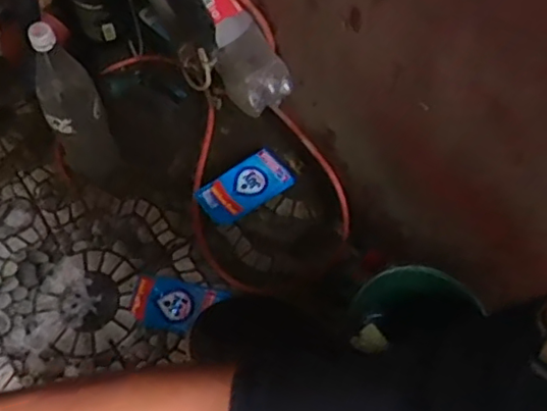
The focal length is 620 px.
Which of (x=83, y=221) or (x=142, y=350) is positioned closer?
(x=142, y=350)

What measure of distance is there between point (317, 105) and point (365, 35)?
0.21m

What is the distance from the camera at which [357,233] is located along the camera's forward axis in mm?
1000

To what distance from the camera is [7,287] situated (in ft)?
3.14

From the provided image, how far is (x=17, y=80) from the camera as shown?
1106 millimetres

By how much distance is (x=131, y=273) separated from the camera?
0.96 metres

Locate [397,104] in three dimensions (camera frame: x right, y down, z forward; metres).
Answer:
(0.145, -0.118, 0.730)

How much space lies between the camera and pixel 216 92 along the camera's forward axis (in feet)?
3.58

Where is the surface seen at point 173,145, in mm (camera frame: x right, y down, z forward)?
(-174, -105, 1077)

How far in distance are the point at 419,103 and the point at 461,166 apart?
0.08m

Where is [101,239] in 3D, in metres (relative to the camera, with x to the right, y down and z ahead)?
(-0.278, 0.054, 0.998)

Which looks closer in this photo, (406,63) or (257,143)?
(406,63)

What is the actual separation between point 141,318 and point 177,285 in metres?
0.07

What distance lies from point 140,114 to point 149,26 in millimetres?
191

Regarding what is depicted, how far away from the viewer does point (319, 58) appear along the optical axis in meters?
0.84

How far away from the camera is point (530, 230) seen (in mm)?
631

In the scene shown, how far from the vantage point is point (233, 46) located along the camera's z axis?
884 mm

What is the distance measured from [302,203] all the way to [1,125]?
21.79 inches

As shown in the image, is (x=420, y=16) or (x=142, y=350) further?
(x=142, y=350)

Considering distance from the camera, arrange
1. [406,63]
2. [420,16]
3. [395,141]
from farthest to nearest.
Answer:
[395,141] > [406,63] > [420,16]

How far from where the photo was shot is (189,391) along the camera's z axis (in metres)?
0.36

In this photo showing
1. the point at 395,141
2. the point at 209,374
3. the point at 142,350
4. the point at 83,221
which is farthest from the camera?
the point at 83,221

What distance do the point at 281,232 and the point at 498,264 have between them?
377 mm
